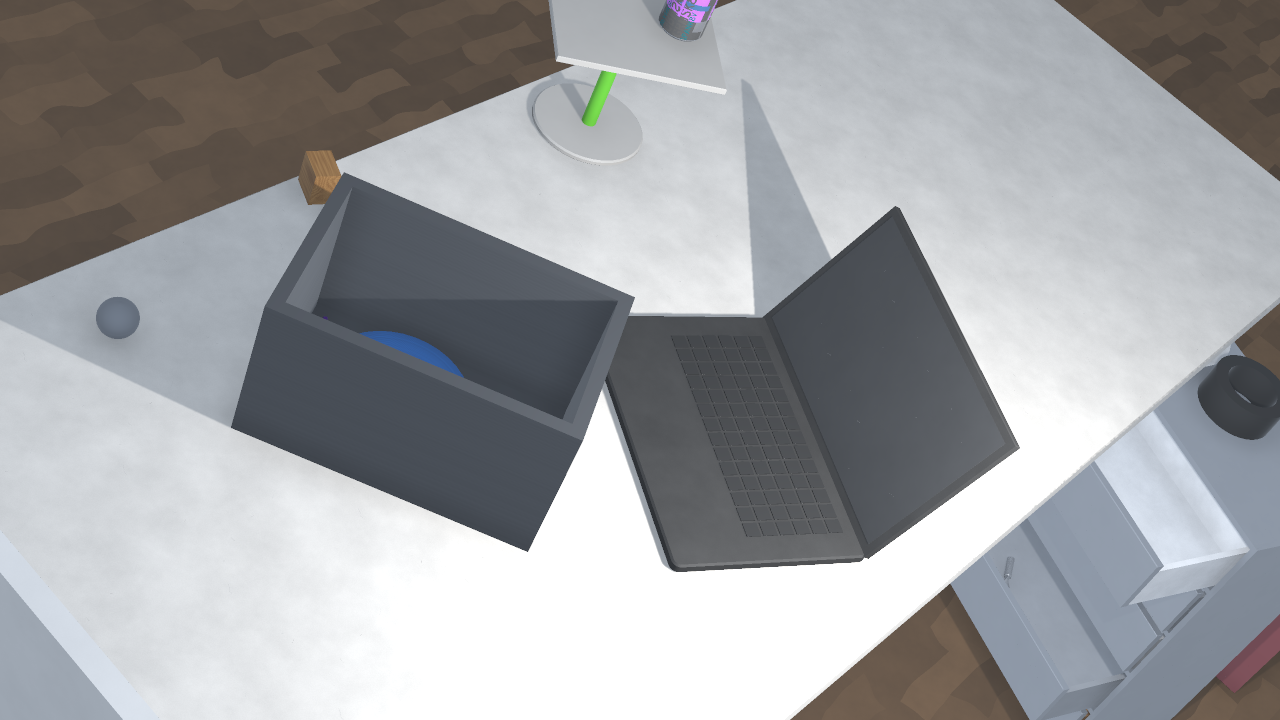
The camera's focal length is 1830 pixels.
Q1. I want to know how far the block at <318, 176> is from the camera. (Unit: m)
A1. 1.90 m

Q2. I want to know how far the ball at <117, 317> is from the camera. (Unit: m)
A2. 1.70 m

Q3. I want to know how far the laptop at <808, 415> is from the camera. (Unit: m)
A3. 1.95 m

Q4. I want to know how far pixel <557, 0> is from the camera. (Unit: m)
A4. 2.02 m

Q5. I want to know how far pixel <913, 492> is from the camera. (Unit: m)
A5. 1.83 m

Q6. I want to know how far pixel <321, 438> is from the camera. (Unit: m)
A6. 1.68 m

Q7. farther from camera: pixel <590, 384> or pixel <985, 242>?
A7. pixel <985, 242>

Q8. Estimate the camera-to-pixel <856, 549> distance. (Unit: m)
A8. 1.85 m

